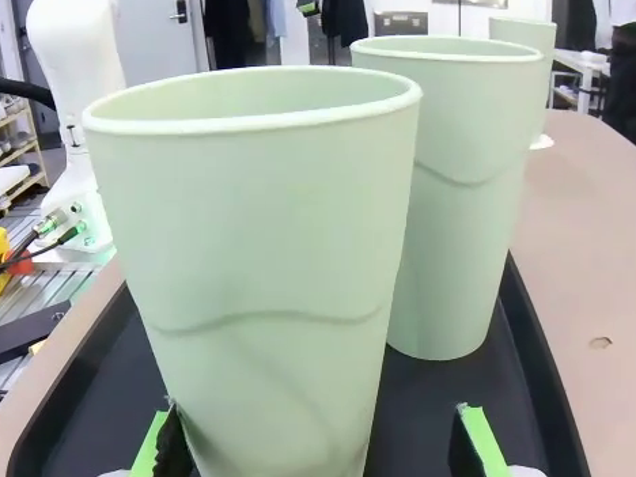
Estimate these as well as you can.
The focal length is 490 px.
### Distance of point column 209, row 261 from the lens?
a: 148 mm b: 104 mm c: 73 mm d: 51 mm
b

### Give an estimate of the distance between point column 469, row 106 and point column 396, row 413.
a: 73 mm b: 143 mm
b

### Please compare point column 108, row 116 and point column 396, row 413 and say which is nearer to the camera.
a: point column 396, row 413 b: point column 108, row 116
b

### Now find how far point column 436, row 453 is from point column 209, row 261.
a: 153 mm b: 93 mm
a

